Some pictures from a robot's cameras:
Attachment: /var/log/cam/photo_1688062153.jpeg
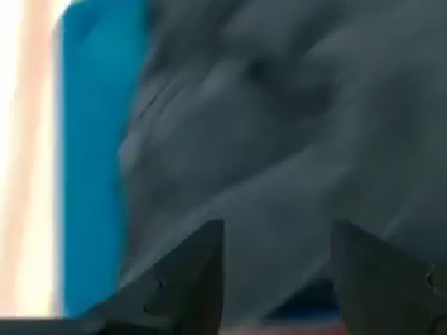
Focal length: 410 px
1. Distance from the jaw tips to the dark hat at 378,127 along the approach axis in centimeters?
5.0 cm
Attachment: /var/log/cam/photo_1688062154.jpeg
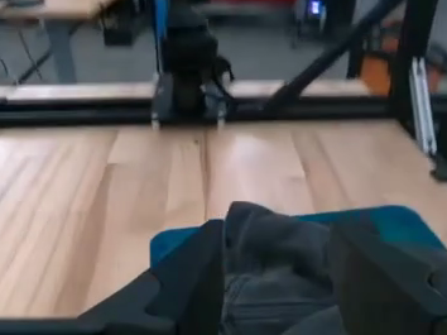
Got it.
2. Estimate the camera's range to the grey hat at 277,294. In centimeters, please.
30.4 cm
